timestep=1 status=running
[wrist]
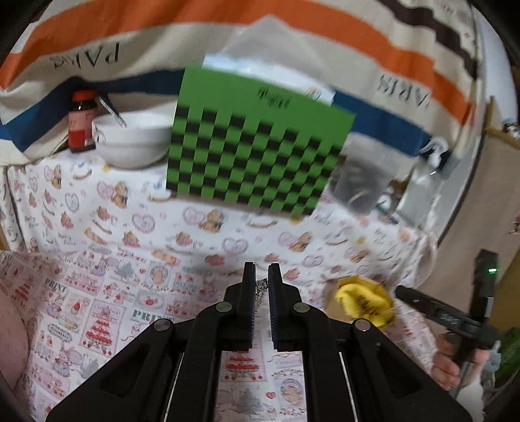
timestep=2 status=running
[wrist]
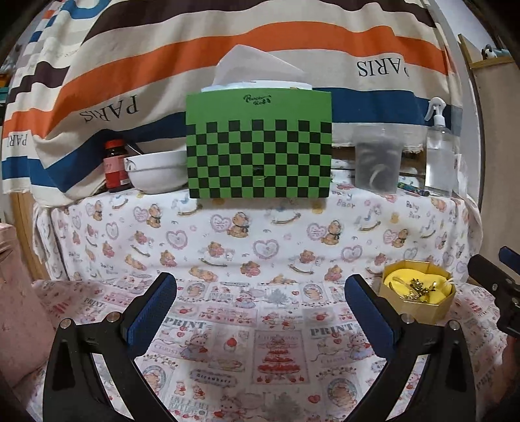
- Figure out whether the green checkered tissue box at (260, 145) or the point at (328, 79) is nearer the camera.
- the green checkered tissue box at (260, 145)
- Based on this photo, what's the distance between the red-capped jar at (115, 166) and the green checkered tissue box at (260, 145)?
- 27.9 cm
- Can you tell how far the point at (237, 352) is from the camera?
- 17.1 cm
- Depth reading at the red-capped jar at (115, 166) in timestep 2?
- 29.3 cm
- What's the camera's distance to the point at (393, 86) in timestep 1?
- 23.4 cm
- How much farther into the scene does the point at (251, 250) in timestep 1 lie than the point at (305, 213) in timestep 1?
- 4.8 cm
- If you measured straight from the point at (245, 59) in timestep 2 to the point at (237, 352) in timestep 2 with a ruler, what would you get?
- 37.0 cm
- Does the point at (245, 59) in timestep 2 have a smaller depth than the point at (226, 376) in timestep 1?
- nope
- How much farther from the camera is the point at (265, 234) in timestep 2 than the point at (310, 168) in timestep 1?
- 7.0 cm
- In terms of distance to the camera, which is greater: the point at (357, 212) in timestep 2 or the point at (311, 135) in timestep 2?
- the point at (357, 212) in timestep 2
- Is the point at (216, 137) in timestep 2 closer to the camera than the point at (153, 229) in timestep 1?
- yep
